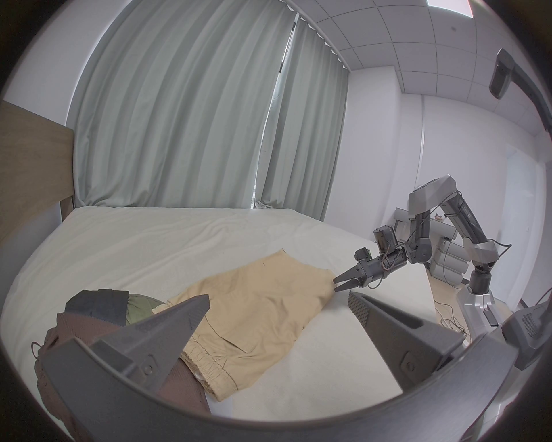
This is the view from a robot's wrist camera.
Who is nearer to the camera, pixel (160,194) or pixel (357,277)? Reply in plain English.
Looks like pixel (357,277).
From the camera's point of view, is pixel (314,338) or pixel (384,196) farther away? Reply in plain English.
Pixel (384,196) is farther.
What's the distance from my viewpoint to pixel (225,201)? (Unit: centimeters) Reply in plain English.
Close to 126.6 centimetres.
